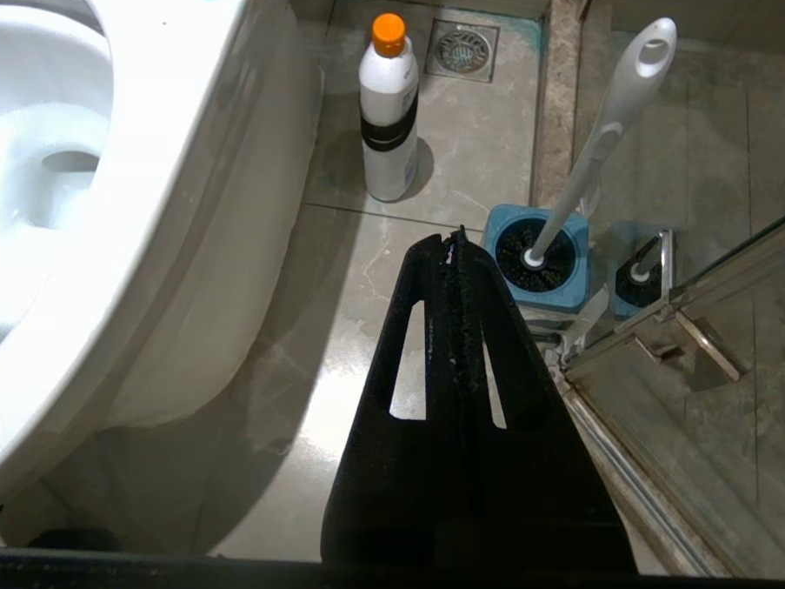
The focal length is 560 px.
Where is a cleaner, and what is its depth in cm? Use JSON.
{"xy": [387, 69], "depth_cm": 53.8}
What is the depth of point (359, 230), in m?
0.73
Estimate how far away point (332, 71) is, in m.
0.82
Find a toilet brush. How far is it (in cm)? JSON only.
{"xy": [553, 240], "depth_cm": 51.9}
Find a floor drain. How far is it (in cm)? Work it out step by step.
Position in the image: (464, 43)
Edge pixels: (429, 45), (494, 55)
Apparent size = √((494 - 429)² + (55 - 45)²) = 66 px
Real size ≈ 9.9 cm
Distance = focal length · real size / apparent size = 560 · 9.9 / 66 = 84.0 cm
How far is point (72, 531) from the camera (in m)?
0.61
